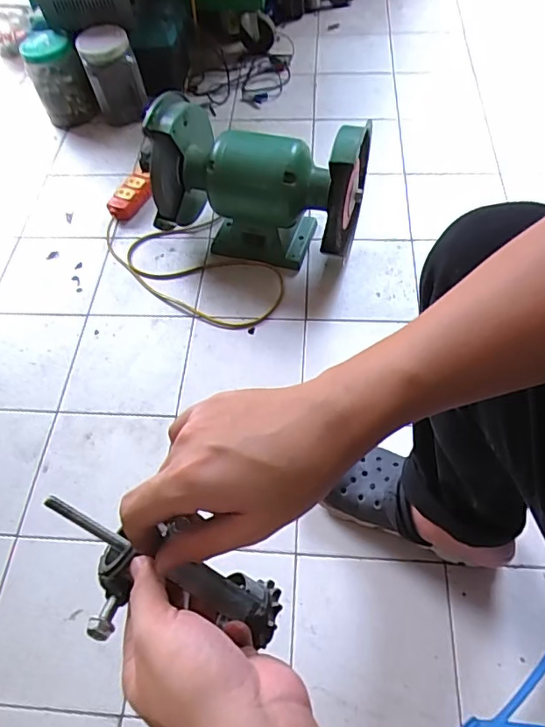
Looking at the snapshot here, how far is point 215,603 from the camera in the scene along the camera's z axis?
0.313 m

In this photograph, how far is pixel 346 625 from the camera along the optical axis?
65.6 centimetres

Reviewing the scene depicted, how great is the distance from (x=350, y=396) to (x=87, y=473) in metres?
0.634

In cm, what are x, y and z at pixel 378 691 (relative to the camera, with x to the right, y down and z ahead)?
(12.7, 39.0, 61.4)

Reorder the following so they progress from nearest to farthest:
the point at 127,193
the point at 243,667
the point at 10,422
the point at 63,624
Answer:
the point at 243,667, the point at 63,624, the point at 10,422, the point at 127,193

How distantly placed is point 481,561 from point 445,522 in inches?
3.96

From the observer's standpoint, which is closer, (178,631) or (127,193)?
(178,631)

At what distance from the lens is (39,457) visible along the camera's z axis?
0.806 m

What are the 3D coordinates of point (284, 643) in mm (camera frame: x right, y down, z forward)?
(15, 352, 649)

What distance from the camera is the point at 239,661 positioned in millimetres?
228

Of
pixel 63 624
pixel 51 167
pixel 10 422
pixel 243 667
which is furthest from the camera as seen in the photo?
pixel 51 167

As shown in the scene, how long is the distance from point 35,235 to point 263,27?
2.601 feet

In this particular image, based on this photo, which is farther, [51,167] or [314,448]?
[51,167]

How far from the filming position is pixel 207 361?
34.32 inches

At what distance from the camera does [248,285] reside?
96.4 centimetres

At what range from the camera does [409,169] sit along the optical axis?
1289mm

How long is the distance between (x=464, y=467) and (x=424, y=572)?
0.262 m

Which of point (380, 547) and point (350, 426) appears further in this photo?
point (380, 547)

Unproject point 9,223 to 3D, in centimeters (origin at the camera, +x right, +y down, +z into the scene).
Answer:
(-55.4, -29.4, 108.7)

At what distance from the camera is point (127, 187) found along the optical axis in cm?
107.5

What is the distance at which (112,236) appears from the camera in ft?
3.457

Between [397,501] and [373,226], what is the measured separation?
72.2cm

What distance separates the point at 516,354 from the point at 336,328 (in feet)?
2.086
